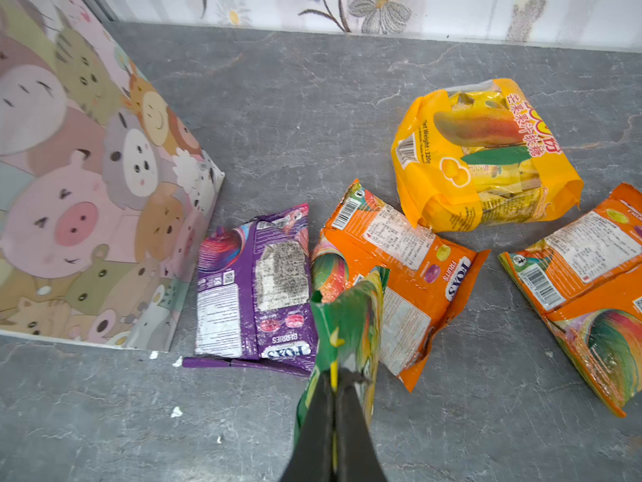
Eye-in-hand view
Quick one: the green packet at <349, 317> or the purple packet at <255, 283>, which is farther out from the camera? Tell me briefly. It would be the purple packet.
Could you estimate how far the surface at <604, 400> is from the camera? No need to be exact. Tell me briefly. I'd estimate 20cm.
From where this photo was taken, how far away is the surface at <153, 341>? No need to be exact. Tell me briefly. Somewhere near 27cm.
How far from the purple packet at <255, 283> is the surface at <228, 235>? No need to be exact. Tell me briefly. Approximately 7cm.
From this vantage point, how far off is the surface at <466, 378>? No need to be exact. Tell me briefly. Depth: 24cm.
